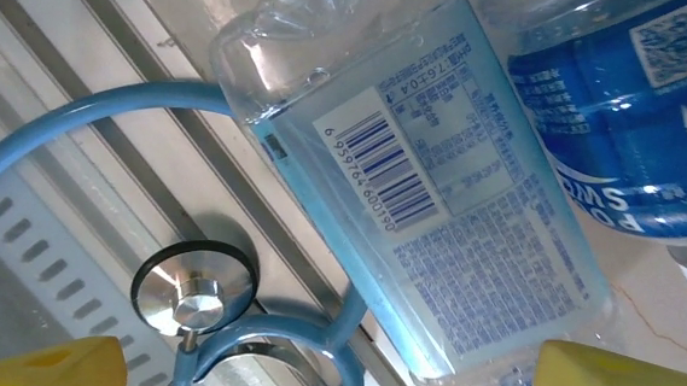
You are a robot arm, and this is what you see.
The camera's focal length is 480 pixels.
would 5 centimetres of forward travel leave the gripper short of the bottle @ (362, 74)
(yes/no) No.
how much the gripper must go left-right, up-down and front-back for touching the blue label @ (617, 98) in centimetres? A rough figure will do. Right by 5 centimetres, up by 5 centimetres, forward by 2 centimetres.
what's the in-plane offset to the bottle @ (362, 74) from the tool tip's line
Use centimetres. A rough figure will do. Right by 1 centimetre, up by 5 centimetres.
